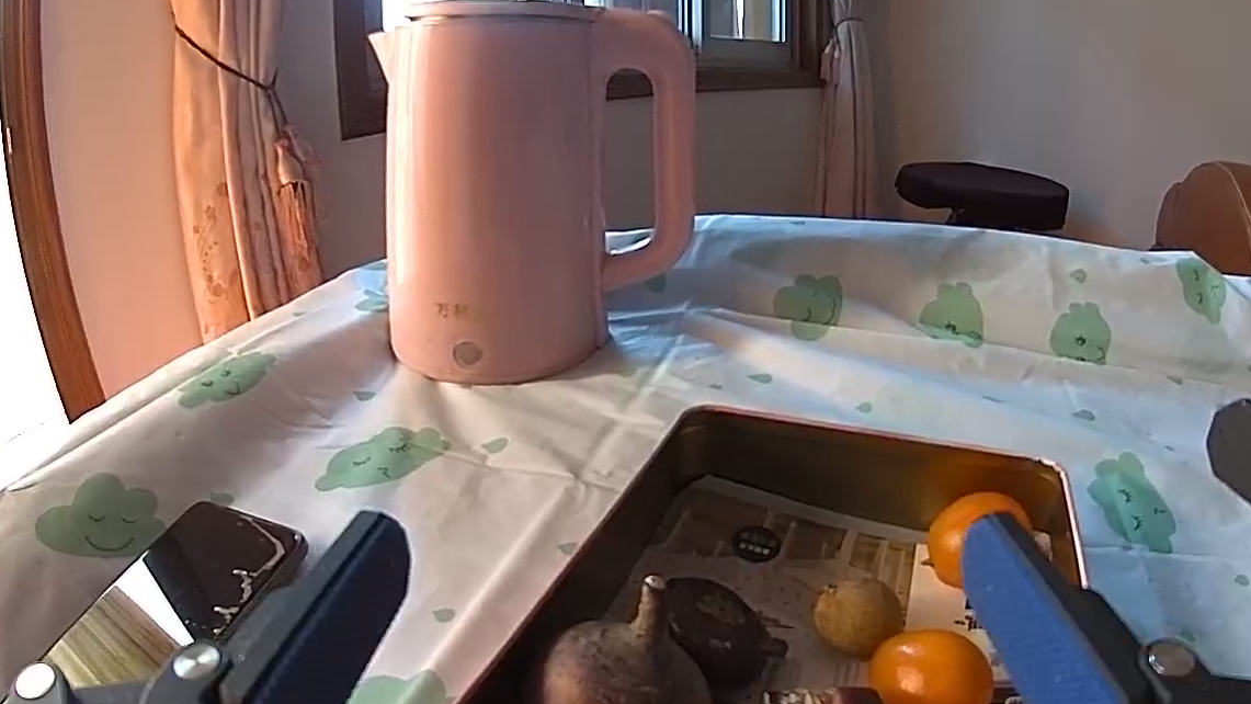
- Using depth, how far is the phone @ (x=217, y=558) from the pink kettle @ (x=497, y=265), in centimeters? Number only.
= 21.2
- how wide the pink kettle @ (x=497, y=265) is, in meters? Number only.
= 0.181
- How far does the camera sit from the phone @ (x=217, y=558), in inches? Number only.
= 8.2
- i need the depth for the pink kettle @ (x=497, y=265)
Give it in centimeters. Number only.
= 35.7
